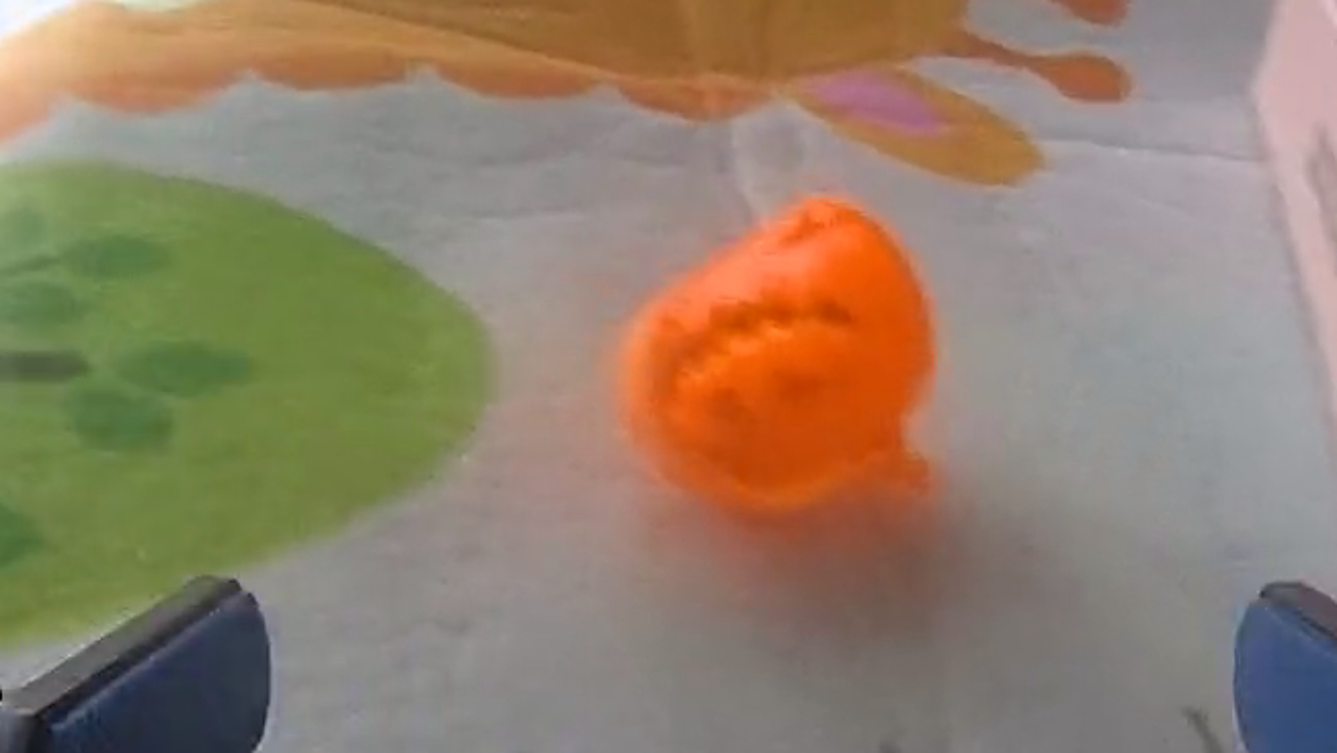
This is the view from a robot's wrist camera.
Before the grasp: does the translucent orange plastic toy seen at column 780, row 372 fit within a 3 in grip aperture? Yes.
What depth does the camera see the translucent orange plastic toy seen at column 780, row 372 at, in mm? 237
